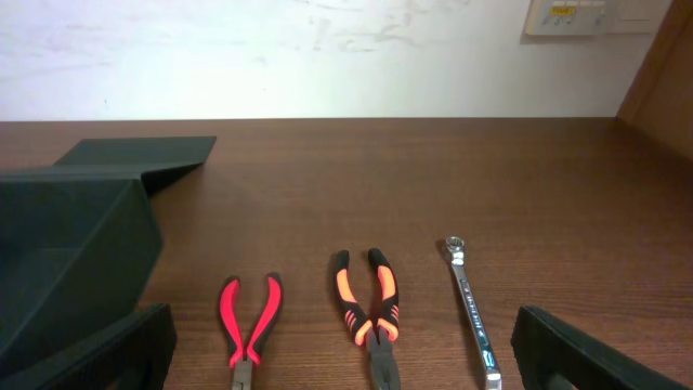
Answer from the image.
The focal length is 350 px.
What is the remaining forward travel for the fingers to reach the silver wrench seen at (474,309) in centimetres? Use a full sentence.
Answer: The gripper's remaining advance to be level with the silver wrench seen at (474,309) is 14.9 centimeters.
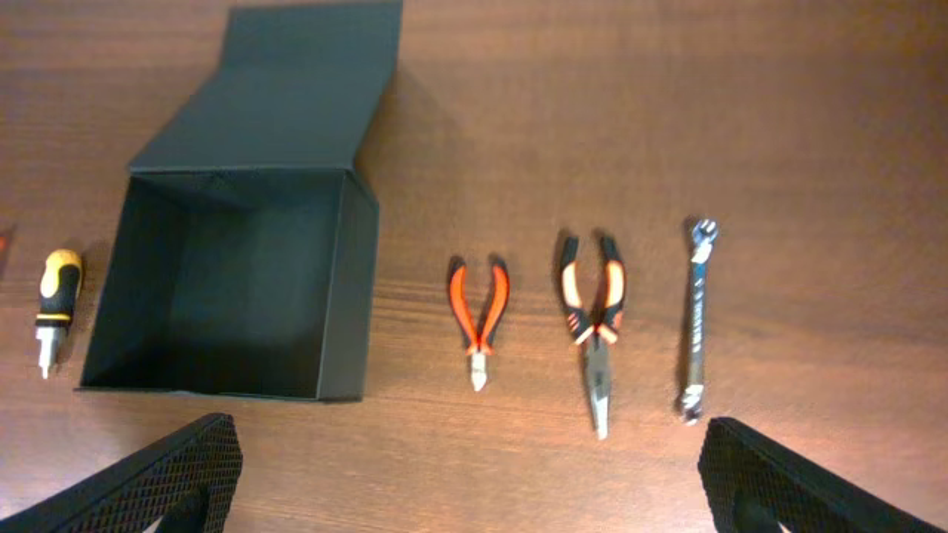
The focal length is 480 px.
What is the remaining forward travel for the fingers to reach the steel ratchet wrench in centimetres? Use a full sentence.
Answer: The gripper's remaining advance to be level with the steel ratchet wrench is 27.1 centimeters.
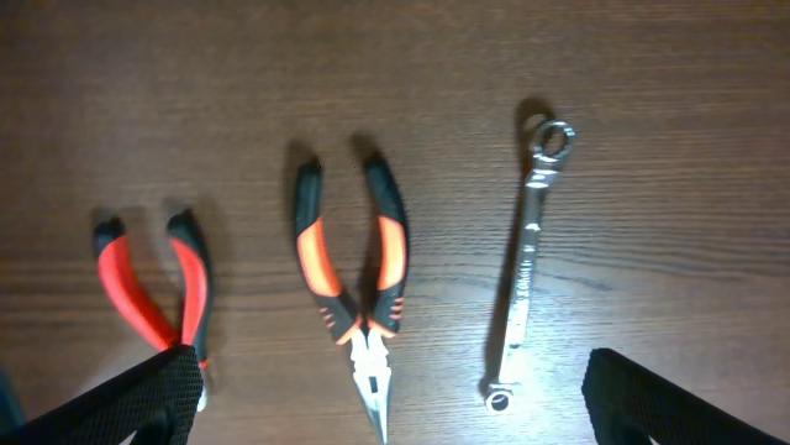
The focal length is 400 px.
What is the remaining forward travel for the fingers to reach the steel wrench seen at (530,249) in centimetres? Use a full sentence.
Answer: The gripper's remaining advance to be level with the steel wrench seen at (530,249) is 10.7 centimeters.
